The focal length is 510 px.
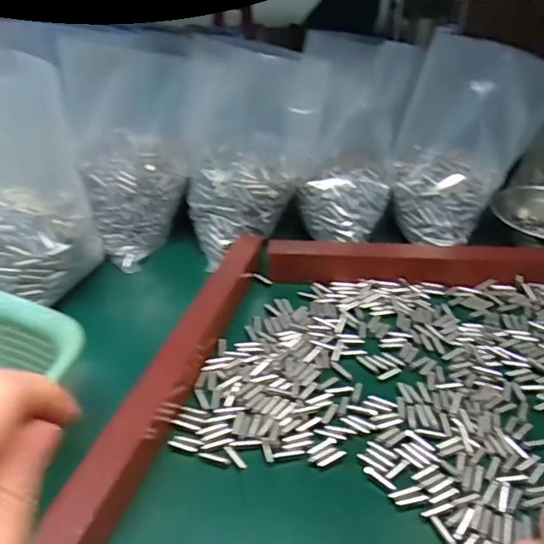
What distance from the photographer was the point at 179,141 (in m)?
0.564

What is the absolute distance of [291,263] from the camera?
20.87 inches

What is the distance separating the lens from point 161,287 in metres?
0.608

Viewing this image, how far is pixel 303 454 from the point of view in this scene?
14.12 inches

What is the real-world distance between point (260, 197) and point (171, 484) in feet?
1.014

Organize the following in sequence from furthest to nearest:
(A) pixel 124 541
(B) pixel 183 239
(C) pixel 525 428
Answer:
(B) pixel 183 239 → (C) pixel 525 428 → (A) pixel 124 541

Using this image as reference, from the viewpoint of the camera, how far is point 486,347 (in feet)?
1.461

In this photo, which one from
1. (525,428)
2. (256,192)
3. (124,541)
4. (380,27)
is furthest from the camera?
(380,27)

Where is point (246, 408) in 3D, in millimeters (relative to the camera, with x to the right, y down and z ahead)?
(-19, 104, 391)

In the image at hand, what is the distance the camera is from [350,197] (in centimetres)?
54.9

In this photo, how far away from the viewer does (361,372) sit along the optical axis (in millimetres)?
427

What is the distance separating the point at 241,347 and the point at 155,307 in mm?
195

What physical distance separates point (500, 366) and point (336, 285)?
0.171 meters

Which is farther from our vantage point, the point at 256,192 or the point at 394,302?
the point at 256,192

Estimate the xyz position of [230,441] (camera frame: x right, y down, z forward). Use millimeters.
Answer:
(-30, 121, 368)

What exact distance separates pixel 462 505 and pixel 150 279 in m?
0.407

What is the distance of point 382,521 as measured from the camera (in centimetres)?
32.4

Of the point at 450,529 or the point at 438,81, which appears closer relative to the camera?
the point at 450,529

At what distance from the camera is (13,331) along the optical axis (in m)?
0.383

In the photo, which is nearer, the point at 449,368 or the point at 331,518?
the point at 331,518

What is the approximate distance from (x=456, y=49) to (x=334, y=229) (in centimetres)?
21.0

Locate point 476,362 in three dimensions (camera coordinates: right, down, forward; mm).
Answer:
(172, 76, 430)

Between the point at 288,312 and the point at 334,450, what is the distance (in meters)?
0.159
